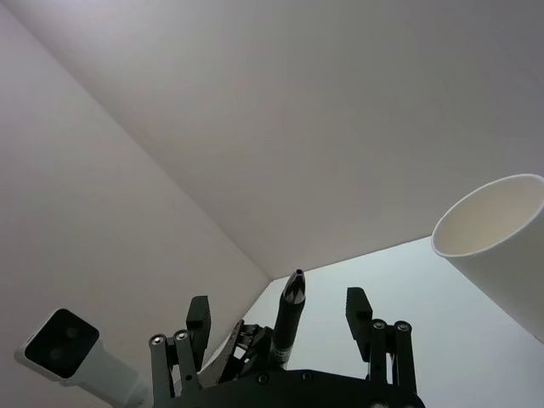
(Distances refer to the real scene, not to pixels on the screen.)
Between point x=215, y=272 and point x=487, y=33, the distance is 71.0 cm.
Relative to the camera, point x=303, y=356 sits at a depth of 52.3 cm.
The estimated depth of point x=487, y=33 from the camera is 31.5 cm.
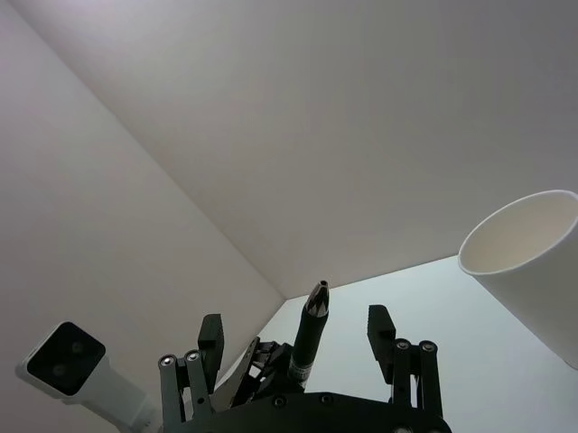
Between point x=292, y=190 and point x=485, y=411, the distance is 44.1 cm.
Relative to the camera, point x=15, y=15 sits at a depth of 75.8 cm.
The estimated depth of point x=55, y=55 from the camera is 78.0 cm.
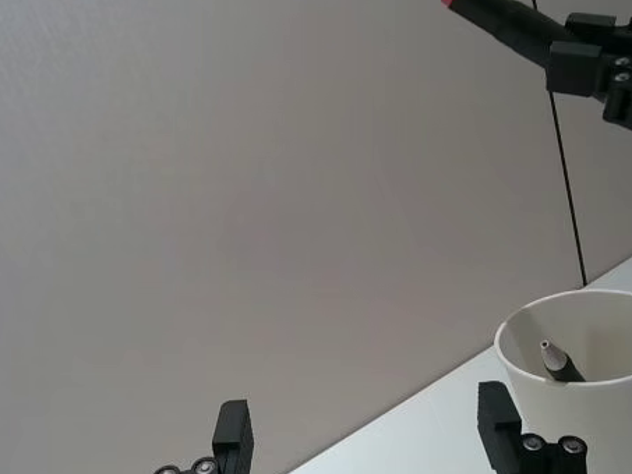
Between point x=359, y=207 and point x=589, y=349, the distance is 17.9 cm.
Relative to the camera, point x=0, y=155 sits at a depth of 30.1 cm.
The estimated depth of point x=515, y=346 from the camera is 29.7 cm.
